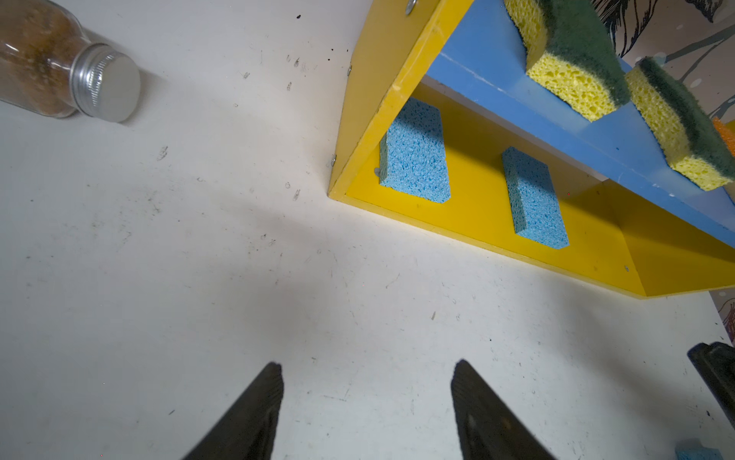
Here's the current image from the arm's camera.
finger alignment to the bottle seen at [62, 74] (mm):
left: 171, up: 93
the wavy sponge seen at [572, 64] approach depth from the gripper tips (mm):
105
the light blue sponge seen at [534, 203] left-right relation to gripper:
right
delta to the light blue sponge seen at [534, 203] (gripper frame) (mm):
right: 215, down: 36, forward: 236
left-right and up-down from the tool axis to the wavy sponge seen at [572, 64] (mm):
right: 119, up: 98
